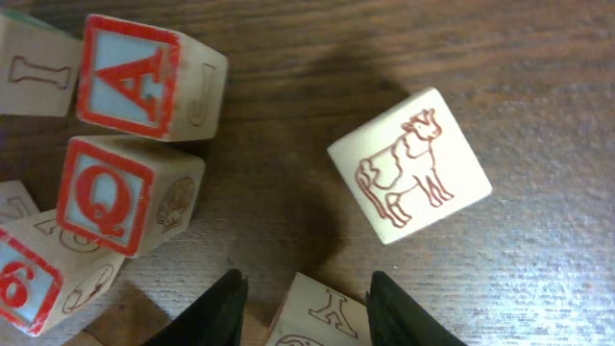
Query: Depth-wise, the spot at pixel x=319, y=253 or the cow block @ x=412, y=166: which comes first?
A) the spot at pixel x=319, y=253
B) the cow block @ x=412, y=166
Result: B)
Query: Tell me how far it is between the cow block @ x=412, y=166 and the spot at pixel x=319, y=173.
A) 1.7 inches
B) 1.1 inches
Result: A)
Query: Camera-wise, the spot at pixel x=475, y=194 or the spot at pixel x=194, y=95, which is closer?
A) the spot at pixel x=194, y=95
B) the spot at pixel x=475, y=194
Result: B)
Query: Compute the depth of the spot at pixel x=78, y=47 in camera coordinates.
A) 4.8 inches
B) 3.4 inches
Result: A)
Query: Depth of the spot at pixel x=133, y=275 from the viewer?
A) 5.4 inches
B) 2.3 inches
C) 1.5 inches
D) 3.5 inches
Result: A)
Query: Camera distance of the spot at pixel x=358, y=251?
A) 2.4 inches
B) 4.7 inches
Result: B)
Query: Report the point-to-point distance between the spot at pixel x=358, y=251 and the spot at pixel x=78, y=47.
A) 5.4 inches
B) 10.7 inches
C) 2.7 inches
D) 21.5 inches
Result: A)
